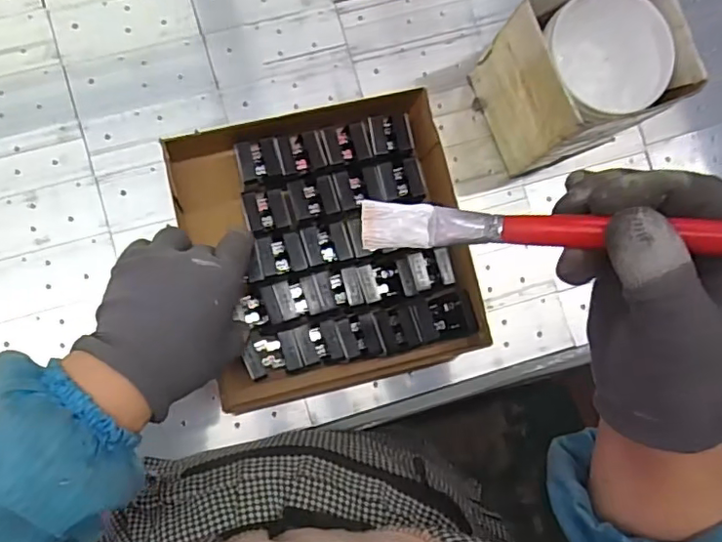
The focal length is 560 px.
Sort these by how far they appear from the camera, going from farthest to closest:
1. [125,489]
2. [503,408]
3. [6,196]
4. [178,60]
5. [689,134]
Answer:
[503,408], [689,134], [178,60], [6,196], [125,489]

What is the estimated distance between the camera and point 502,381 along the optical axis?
20.63 inches

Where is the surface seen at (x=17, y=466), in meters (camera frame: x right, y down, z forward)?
(-0.151, 0.086, 0.223)

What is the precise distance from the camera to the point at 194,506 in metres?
0.340

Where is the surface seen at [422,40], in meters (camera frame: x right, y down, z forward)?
(0.052, -0.205, 0.533)

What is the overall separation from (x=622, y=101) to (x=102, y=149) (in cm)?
43.2

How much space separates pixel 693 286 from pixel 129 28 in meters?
0.468

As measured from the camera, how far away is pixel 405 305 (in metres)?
0.450

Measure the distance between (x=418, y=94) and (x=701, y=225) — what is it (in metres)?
0.277

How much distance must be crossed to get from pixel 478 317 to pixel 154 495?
10.82 inches

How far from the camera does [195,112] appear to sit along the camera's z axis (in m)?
0.483

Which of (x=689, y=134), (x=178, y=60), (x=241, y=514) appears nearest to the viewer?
(x=241, y=514)

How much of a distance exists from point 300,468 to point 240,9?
396 mm

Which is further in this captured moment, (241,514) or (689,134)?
(689,134)

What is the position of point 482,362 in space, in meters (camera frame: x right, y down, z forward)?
(0.103, 0.081, 0.493)

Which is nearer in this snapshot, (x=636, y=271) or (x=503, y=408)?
(x=636, y=271)

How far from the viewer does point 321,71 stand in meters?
0.512

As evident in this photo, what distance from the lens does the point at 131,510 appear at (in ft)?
1.120

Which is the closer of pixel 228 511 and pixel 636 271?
pixel 636 271

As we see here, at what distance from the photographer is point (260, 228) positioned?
1.433ft

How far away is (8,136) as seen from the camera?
451 millimetres

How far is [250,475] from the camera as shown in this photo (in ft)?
1.150

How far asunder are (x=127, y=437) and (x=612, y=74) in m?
0.462
